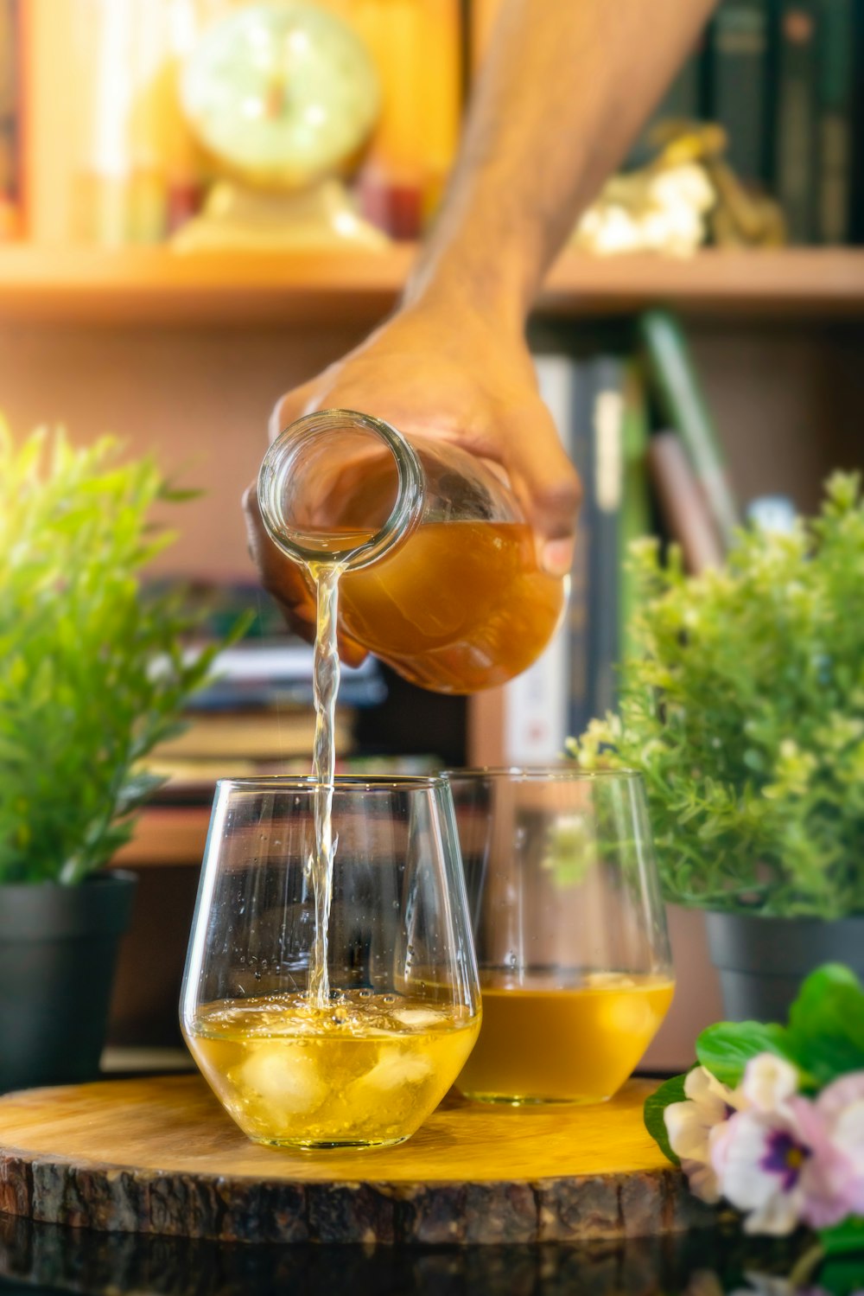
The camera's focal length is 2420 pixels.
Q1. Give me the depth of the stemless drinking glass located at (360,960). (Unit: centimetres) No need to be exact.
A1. roughly 70 cm

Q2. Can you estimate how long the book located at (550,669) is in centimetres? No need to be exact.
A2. roughly 21 cm

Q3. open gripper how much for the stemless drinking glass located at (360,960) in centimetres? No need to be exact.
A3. roughly 8 cm

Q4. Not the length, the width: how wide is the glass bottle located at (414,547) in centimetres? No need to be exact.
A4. roughly 7 cm

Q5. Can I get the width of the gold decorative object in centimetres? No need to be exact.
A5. roughly 10 cm

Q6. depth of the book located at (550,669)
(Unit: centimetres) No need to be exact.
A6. roughly 126 cm

